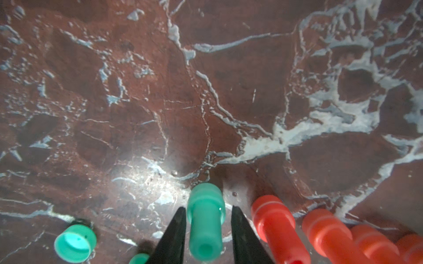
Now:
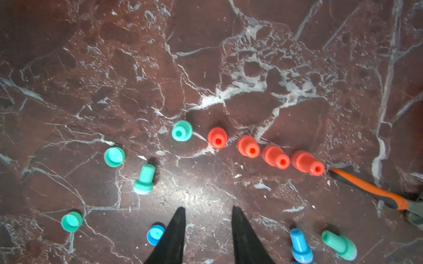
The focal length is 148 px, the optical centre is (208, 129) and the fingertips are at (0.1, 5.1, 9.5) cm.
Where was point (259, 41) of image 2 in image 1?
[384, 24]
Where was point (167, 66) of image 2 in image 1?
[173, 76]
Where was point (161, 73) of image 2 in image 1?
[160, 89]
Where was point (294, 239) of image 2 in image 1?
out of view
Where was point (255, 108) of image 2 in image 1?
[348, 163]
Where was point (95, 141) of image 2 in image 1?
[38, 214]
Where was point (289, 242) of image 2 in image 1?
out of view
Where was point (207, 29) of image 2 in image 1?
out of view
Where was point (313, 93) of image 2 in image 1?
out of view
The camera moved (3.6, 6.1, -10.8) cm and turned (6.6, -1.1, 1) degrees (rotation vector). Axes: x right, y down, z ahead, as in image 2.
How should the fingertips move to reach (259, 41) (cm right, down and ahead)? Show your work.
In image 1: (384, 24)
Lens distortion: small
With the camera's turn undone = (384, 24) rotated by (-6.6, 1.1, -1) degrees = (376, 43)
Shift in x = 376 − 259 = 117 px
Pixels from centre = 376 − 208 = 168 px
Depth = (focal length × move right − pixels from centre × move ahead) / shift = (148 × 3.6 − 168 × (-10.8)) / 117 = (532.8 − (-1814.4)) / 117 = 2347.2 / 117 = 20.1 cm
Right of the camera ≈ 7.0 cm
Down from the camera ≈ -11.2 cm
From the fingertips = (right, down, depth) − fingertips = (7.0, -11.2, 20.1) − (0.1, 5.1, 9.5) = (6.9, -16.3, 10.6) cm
Between the fingers? no
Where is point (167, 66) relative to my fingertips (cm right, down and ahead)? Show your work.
In image 1: (173, 76)
Lens distortion: small, but non-square pixels can throw off triangulation
Depth ≈ 20.6 cm
Right of the camera ≈ -5.7 cm
Down from the camera ≈ -8.1 cm
From the fingertips = (right, down, depth) − fingertips = (-5.7, -8.1, 20.6) − (0.1, 5.1, 9.5) = (-5.8, -13.2, 11.1) cm
Between the fingers? no
